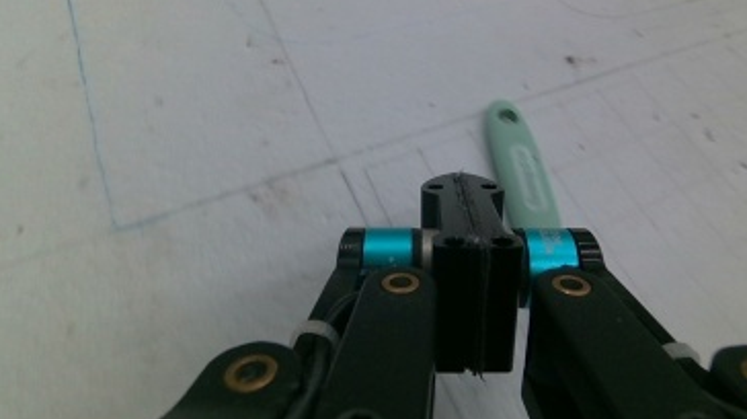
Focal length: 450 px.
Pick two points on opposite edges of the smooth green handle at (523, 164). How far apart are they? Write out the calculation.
True size ~ 1.5 cm
Endpoints: (498, 172), (540, 160)
Apparent size = sqrt((540 - 498)**2 + (172 - 160)**2) = 44 px
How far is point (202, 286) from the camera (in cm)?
11.6
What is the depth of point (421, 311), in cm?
6.4
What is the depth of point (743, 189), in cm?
15.7
